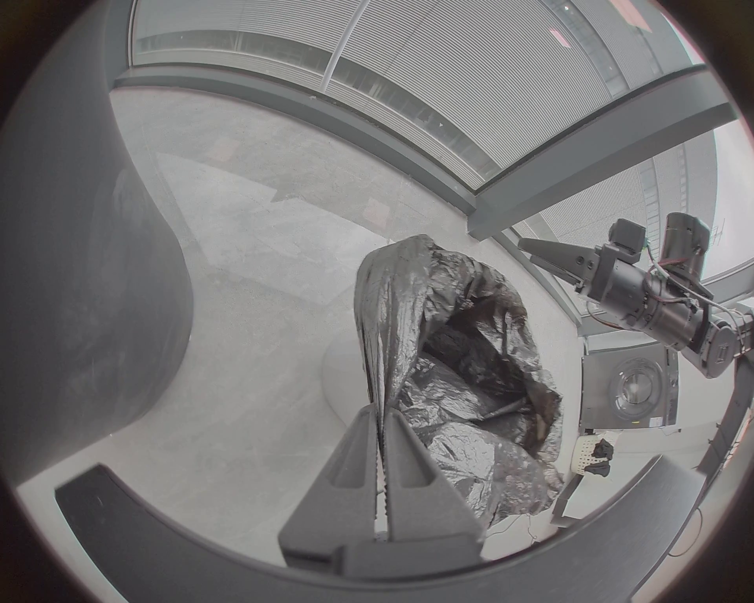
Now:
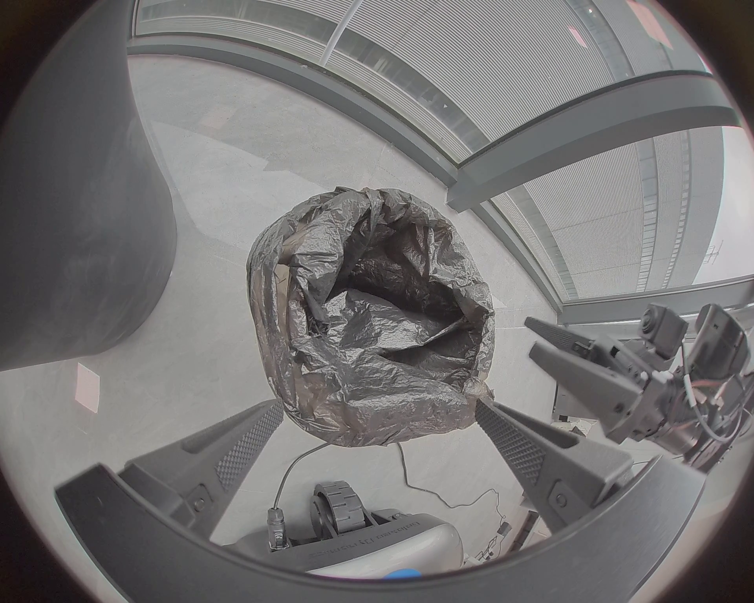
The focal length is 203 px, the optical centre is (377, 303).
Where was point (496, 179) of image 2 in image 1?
[519, 207]
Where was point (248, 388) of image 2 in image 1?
[285, 453]
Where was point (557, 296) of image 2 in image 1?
[575, 309]
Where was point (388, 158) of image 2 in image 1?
[408, 192]
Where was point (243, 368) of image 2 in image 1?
[279, 434]
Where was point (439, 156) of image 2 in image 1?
[457, 185]
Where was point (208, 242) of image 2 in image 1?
[228, 300]
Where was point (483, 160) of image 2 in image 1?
[500, 186]
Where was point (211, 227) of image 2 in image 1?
[231, 283]
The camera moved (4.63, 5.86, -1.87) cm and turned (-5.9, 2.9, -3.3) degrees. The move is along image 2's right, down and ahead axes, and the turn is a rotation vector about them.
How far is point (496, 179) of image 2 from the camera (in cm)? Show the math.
In image 1: (519, 207)
Lens distortion: too large to triangulate
Depth by eye ~ 45.7 cm
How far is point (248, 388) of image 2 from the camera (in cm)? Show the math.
In image 1: (285, 453)
Lens distortion: too large to triangulate
Depth by eye ~ 29.3 cm
